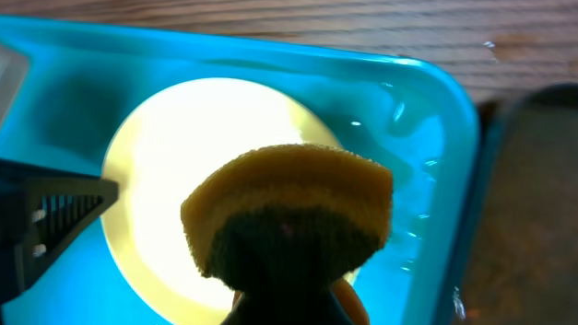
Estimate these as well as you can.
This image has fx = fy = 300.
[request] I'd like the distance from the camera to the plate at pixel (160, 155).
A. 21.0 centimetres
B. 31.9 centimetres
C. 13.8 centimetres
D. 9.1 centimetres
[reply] A.
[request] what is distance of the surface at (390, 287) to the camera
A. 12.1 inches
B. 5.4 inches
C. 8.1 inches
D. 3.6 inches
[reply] C.
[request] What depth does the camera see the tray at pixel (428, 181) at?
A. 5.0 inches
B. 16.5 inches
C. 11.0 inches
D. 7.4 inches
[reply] D.
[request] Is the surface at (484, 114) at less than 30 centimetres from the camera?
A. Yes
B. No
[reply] A.
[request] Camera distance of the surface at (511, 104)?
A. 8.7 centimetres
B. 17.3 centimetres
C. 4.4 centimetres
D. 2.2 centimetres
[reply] B.
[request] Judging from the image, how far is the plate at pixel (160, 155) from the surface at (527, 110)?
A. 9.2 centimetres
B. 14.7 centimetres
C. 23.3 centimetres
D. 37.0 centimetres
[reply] C.
